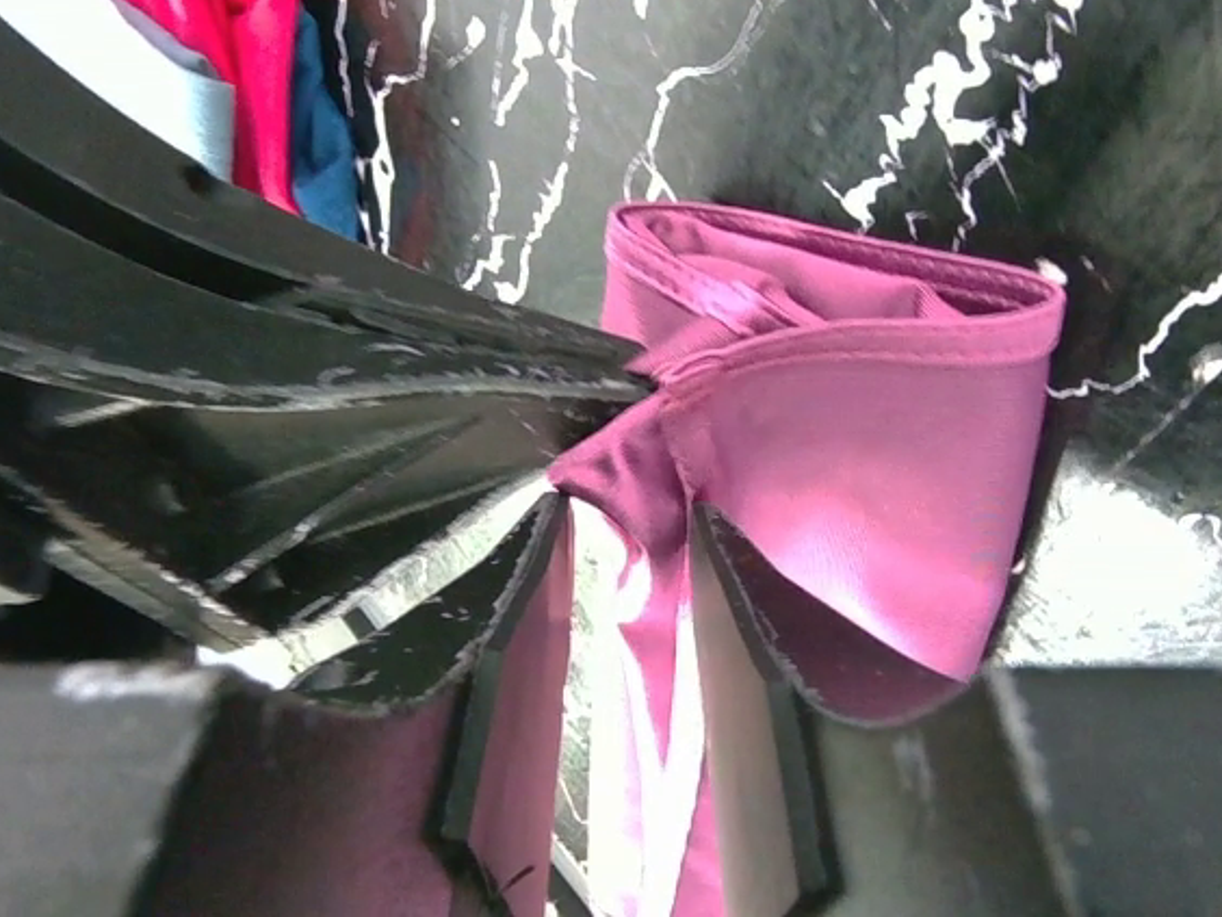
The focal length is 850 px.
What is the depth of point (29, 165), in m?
0.096
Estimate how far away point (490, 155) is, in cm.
23.1
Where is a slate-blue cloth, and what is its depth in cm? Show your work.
Location: (323, 146)
Opposite edges: (292, 127), (348, 124)
Apparent size = √((348 - 292)² + (127 - 124)²) = 56 px
True size ≈ 1.8 cm
Depth = focal length · true size / apparent size = 850 · 1.8 / 56 = 27.3 cm
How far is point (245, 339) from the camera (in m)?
0.109
